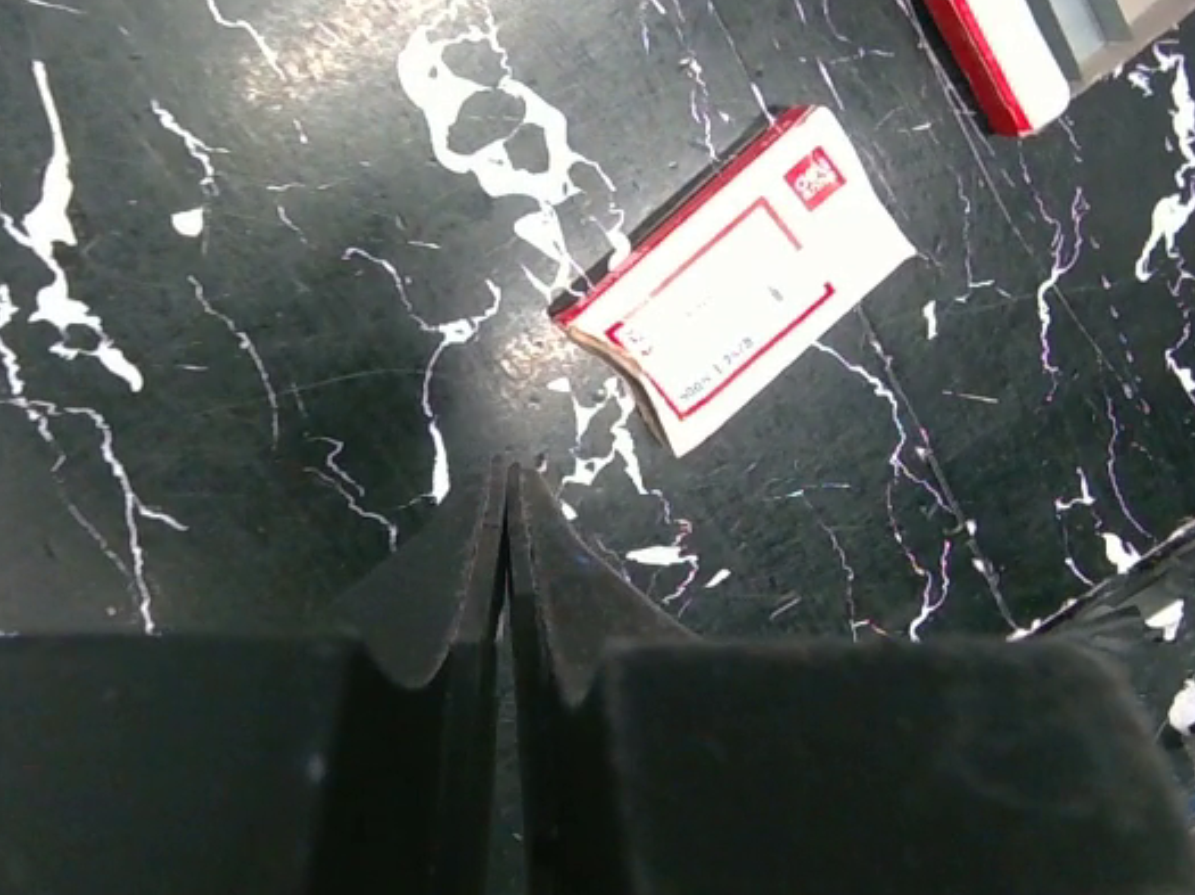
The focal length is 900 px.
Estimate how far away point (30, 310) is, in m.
0.18
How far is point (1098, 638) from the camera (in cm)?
23.7
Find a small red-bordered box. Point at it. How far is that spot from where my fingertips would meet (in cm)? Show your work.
Where the fingertips would meet: pixel (504, 485), depth ≈ 14.9 cm
Small red-bordered box: pixel (772, 249), depth ≈ 18.3 cm
Ahead = object depth - fingertip depth = 18.3 - 14.9 = 3.4 cm
Right of the fingertips ≈ 5.4 cm
Down from the fingertips ≈ -4.4 cm
Distance = √(ahead² + right² + down²) = √(3.4² + 5.4² + (-4.4)²) = 7.8 cm
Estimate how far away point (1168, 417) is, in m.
0.22
